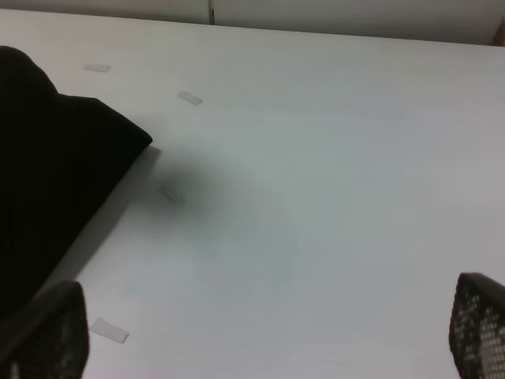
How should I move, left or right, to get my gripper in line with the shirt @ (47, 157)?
Left
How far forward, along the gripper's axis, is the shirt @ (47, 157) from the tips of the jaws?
274 mm
